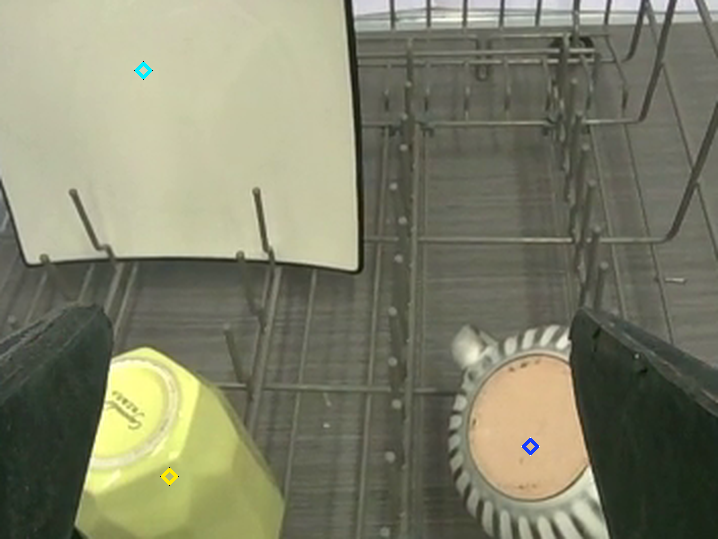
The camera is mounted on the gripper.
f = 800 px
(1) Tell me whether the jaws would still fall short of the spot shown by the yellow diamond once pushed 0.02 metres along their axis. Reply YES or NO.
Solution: YES.
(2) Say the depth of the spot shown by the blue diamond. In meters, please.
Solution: I'd estimate 0.316 metres.
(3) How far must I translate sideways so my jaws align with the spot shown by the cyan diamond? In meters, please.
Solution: It comes to 0.105 metres to the left.
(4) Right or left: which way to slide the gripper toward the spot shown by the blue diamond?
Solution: Confirmed: right.
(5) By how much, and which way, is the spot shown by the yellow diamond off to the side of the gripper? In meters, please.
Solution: Roughly 0.066 metres to the left for the spot shown by the yellow diamond.
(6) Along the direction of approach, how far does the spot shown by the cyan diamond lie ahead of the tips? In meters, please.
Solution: I'd say 0.243 metres.
